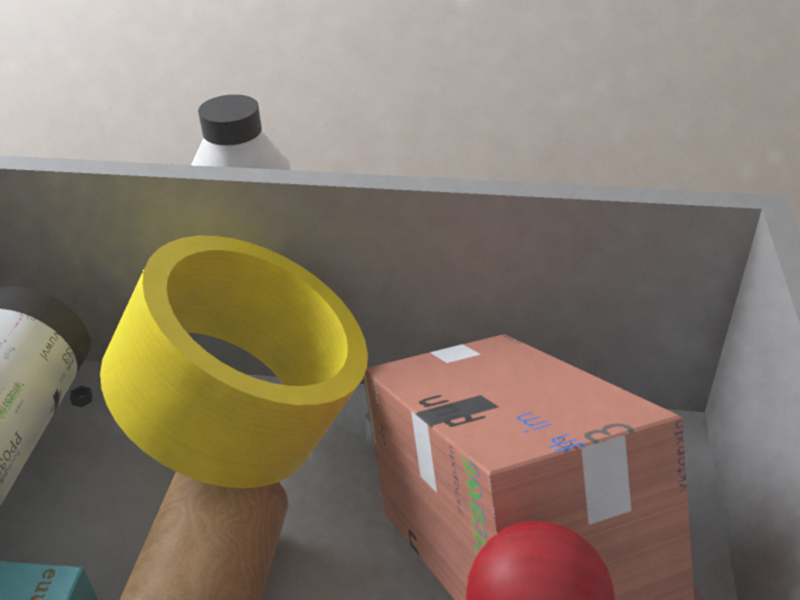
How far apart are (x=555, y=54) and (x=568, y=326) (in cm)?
40.7

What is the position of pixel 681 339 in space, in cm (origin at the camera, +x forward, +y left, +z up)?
(38.9, -12.8, -1.8)

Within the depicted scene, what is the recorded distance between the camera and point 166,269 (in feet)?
1.071

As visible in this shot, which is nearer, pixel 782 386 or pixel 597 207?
pixel 782 386

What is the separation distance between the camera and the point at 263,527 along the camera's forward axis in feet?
1.078

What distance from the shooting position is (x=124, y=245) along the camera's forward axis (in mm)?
402

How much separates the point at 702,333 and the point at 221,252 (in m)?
0.215

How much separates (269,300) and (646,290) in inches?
6.50

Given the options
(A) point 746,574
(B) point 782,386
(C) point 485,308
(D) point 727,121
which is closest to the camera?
(B) point 782,386

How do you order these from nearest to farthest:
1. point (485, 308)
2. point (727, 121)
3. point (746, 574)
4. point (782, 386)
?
point (782, 386)
point (746, 574)
point (485, 308)
point (727, 121)

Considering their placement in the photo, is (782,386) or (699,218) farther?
(699,218)

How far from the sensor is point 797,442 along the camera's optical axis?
282 millimetres

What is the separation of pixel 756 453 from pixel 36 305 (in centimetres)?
29.9

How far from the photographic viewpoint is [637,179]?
31.09 inches

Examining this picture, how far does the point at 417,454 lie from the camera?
0.306 m

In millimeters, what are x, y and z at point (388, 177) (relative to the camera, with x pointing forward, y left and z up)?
(369, 5, 53)

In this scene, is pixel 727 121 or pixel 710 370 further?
pixel 727 121

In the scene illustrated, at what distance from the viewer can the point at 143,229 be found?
39.4 centimetres

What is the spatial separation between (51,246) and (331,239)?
13.8cm

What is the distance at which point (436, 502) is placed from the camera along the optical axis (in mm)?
297

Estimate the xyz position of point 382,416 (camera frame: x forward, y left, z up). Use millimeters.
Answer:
(340, 7, -46)

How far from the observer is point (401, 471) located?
0.330m

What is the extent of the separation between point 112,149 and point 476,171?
1.240ft
